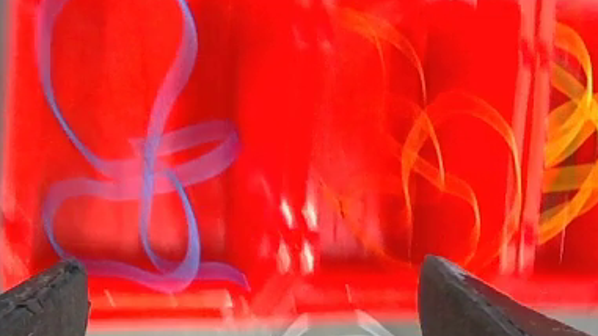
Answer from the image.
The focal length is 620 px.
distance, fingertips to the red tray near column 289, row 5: 0.151 m
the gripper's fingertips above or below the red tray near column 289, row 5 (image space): below
